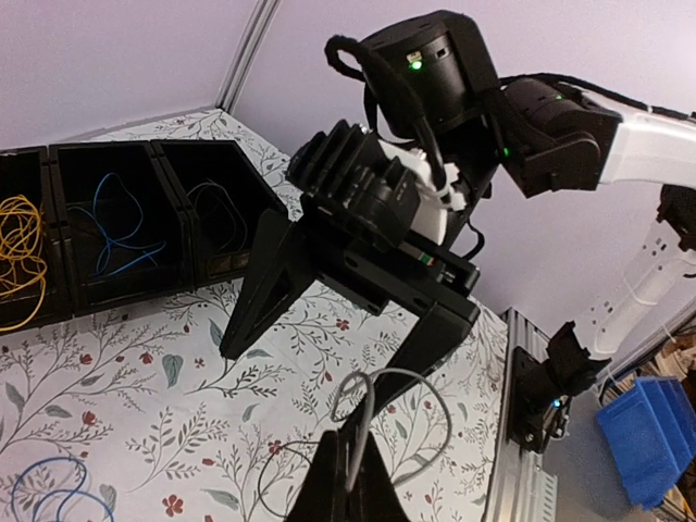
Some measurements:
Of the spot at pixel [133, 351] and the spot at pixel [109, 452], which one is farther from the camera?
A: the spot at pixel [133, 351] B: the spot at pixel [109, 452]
A
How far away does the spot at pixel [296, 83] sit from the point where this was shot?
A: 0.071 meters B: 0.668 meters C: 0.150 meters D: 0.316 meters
B
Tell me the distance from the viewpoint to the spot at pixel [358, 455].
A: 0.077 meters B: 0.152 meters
A
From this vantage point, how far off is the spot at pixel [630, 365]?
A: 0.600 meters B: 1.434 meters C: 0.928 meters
A
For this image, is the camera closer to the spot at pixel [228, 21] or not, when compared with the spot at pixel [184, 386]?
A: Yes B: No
B
